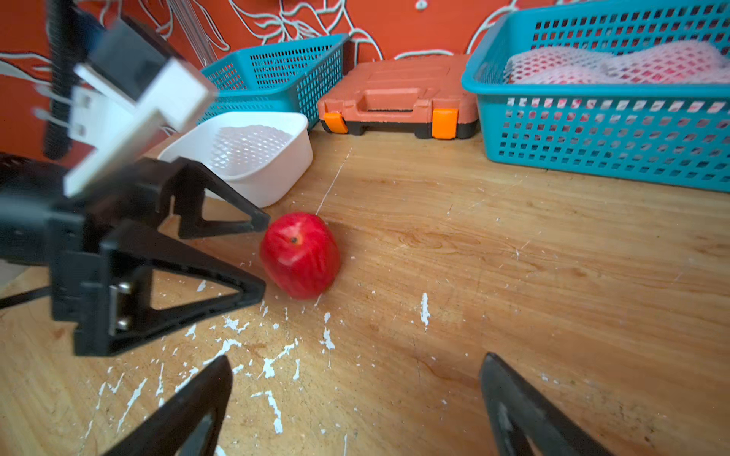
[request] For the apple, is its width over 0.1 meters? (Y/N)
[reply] N
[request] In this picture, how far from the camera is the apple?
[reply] 0.215 meters
